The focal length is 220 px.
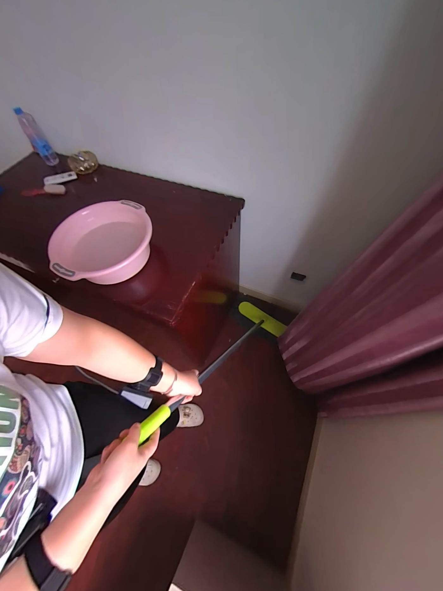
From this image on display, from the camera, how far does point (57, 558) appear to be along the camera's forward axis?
0.852 ft

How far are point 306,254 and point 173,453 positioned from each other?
1.162 metres

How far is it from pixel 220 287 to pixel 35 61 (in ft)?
3.895

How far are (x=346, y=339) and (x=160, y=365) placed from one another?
20.68 inches

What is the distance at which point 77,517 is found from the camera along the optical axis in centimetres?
28.5

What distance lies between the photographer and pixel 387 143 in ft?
1.941

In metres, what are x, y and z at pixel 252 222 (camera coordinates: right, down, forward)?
(0.143, -0.342, 1.037)

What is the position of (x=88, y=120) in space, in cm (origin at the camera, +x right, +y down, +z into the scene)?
(-50.3, -66.4, 83.8)

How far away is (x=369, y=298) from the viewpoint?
539 millimetres

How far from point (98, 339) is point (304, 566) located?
1071 millimetres

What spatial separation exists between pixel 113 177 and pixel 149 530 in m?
1.623

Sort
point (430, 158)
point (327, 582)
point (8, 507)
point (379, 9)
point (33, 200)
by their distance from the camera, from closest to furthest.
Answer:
point (8, 507) < point (379, 9) < point (430, 158) < point (327, 582) < point (33, 200)

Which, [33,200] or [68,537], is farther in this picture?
[33,200]

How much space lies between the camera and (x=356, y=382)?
2.520 ft

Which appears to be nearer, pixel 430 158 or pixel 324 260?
pixel 430 158

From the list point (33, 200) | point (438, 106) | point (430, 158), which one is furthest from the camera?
point (33, 200)

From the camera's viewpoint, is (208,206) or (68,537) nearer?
(68,537)

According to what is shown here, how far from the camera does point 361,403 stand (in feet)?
2.380

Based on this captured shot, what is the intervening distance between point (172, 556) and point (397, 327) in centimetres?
126.3

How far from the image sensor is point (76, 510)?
0.291 metres

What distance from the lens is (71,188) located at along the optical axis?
120.4 centimetres

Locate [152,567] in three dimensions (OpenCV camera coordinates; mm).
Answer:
(-287, 1122, 914)

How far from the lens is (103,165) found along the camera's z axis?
1.044 metres
